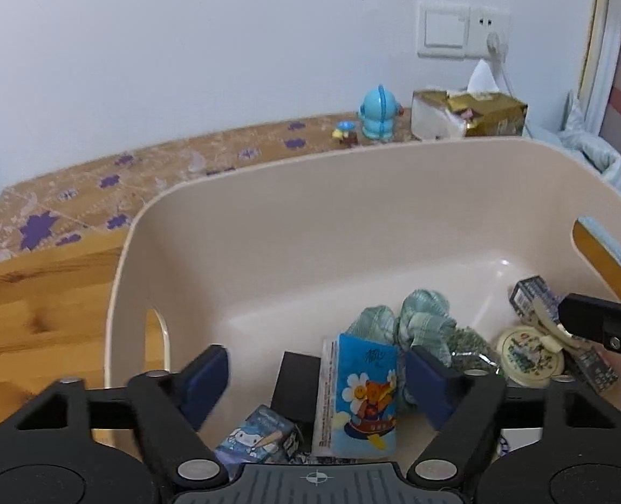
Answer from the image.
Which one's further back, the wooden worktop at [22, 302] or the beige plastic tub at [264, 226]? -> the wooden worktop
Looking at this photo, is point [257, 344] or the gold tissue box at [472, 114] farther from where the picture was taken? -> the gold tissue box at [472, 114]
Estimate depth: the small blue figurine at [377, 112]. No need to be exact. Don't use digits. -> four hundred ninety-one millimetres
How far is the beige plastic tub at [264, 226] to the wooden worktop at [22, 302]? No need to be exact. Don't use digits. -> two hundred seventy millimetres
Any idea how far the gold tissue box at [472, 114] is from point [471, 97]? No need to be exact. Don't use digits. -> thirty-eight millimetres
